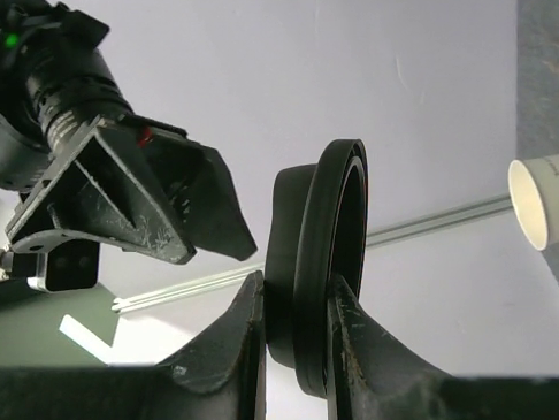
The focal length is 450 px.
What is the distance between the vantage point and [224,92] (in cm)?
73.1

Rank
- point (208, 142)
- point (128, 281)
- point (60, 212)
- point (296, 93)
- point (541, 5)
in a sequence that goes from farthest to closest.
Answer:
point (128, 281) > point (208, 142) > point (296, 93) > point (541, 5) > point (60, 212)

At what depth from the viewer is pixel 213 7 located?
0.636 m

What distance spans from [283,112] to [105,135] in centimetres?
54.5

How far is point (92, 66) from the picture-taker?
31.3cm

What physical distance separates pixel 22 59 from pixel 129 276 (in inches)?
31.46

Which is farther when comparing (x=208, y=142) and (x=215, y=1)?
(x=208, y=142)

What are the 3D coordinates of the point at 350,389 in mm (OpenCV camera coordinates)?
(11, 29, 71)

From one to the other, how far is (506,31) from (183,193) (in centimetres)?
58.1

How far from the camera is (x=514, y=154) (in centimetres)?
81.5

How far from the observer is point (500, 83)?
70.8cm

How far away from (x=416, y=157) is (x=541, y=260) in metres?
0.299

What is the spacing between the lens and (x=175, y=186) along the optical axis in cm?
30.7

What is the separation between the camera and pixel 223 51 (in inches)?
26.81

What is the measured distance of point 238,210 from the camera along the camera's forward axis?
11.18 inches

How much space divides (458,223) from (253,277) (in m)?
0.870

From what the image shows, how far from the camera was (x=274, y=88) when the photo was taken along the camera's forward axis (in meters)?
0.725

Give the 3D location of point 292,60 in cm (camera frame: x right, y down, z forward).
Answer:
(2.1, -22.6, 69.2)

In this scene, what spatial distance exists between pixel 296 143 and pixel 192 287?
447mm

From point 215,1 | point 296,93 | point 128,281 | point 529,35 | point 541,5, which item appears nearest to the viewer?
point 541,5

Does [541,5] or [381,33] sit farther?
[381,33]

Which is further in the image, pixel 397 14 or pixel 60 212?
pixel 397 14

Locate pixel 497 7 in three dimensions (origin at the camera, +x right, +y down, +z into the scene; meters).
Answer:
(0.308, -0.286, 0.625)
